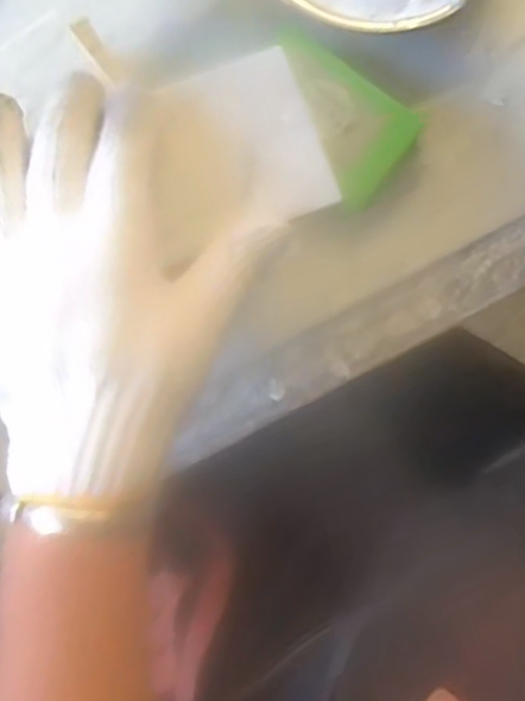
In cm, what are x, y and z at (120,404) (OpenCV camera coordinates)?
(-5.3, 1.9, 30.4)

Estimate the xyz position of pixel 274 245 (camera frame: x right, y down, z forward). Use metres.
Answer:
(0.006, -0.045, 0.331)

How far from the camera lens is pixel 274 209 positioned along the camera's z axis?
331 mm

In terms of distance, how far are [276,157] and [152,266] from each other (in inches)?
2.87

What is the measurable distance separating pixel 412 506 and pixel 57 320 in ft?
1.131

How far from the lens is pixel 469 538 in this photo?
0.540 metres

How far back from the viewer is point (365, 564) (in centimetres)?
55.0

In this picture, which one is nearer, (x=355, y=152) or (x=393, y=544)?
(x=355, y=152)

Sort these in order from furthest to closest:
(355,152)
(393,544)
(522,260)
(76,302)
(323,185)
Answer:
(393,544) → (522,260) → (355,152) → (323,185) → (76,302)

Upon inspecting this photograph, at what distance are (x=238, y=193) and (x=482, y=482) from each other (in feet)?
1.076

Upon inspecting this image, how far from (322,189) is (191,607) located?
0.298 meters

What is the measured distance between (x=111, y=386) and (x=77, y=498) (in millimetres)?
42

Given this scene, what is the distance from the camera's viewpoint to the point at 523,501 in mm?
548

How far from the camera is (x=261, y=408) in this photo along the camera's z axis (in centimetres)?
44.2

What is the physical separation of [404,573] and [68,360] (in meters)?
0.328

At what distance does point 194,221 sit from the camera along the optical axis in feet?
1.065

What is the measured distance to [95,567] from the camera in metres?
0.310

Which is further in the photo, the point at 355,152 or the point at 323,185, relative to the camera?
the point at 355,152

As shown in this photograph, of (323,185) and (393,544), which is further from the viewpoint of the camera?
(393,544)

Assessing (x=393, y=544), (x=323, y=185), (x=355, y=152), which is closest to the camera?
(x=323, y=185)

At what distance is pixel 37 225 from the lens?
0.311 metres

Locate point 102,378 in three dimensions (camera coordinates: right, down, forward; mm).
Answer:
(-59, 9, 300)

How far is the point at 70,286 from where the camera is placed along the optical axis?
0.302m
